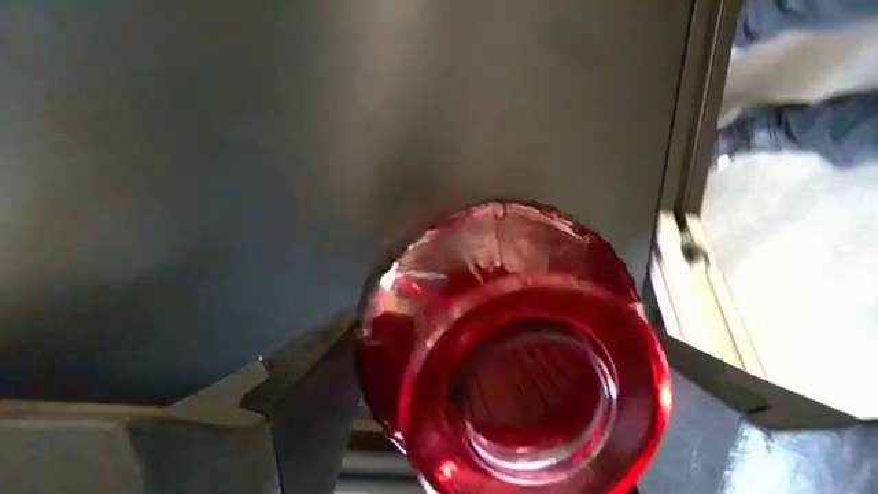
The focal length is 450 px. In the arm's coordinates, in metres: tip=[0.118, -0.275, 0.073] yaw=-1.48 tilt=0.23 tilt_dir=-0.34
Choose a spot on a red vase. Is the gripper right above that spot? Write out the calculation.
Red vase: at (515, 358)
Where the gripper would land: (483, 328)
Offset right in the image ≈ -0.001 m
Offset up in the image ≈ 0.006 m (measured in the arm's xy plane; from this camera angle, the point appears below the landing spot)
Image right, in the arm's axes = (cos(yaw), sin(yaw)) = (cos(-1.48), sin(-1.48)) = (0.091, -0.996)
Image up, in the arm's axes = (-sin(yaw), cos(yaw)) = (0.996, 0.091)
Move = offset right * image right + offset up * image up = -0.001 * (0.091, -0.996) + 0.006 * (0.996, 0.091) = (0.006, 0.002) m
Goal = tip + move = (0.118, -0.275) + (0.006, 0.002) = (0.124, -0.273) m
Distance to move = sqrt(0.006^2 + 0.002^2) = 0.006 m
Lined up (within 0.02 m)? 0.006 < 0.02, so yes
